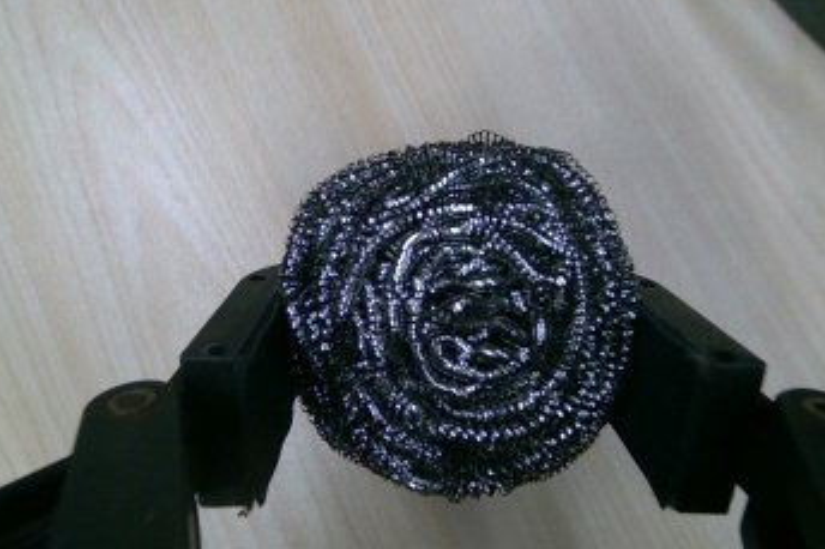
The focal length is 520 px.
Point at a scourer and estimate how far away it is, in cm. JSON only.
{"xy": [459, 281], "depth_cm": 6.4}
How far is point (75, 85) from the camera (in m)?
0.14
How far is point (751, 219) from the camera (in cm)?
13.2
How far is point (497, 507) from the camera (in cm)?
13.3
